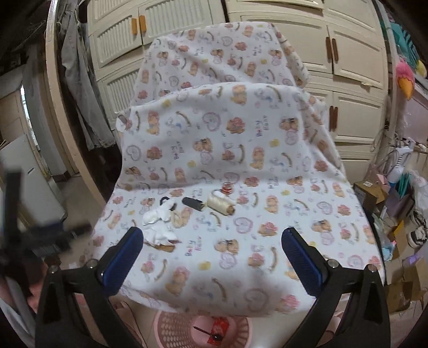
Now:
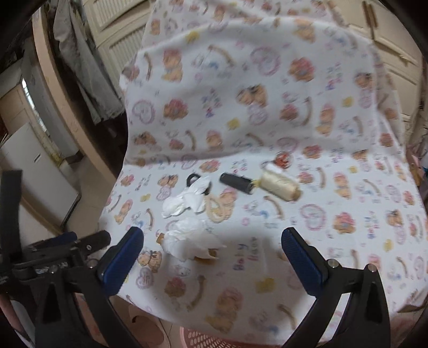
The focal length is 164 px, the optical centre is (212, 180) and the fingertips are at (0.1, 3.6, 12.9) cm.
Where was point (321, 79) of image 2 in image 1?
[251, 130]
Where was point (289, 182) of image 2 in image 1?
[225, 203]
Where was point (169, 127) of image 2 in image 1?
[150, 164]
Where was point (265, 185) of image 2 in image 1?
[210, 205]
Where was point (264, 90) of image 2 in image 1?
[210, 141]
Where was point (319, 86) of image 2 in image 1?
[249, 135]
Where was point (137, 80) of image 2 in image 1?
[131, 130]
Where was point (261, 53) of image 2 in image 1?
[209, 116]
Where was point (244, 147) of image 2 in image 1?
[201, 179]
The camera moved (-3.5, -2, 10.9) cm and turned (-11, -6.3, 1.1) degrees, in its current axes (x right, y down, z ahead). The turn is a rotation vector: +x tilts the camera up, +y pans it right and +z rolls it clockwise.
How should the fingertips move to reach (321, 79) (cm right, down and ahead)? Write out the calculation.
Match in image 1: (251, 130)
Lens distortion: too large to triangulate
Estimated depth ≈ 13.6 cm
Right of the camera ≈ 13.0 cm
Down from the camera ≈ -12.0 cm
From the fingertips = (right, down, depth) - fingertips = (13.0, -12.0, 13.6) - (0.1, 3.6, 12.9) = (12.9, -15.6, 0.7) cm
Between the fingers? no
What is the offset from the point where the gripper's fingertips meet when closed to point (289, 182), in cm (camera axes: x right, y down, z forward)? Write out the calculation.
Match in image 1: (225, 203)
Lens distortion: too large to triangulate
Estimated depth ≈ 17.9 cm
Right of the camera ≈ 9.0 cm
Down from the camera ≈ 0.3 cm
From the fingertips = (right, down, depth) - fingertips = (9.0, 0.3, 17.9) - (0.1, 3.6, 12.9) = (8.9, -3.3, 5.0) cm
Between the fingers? no
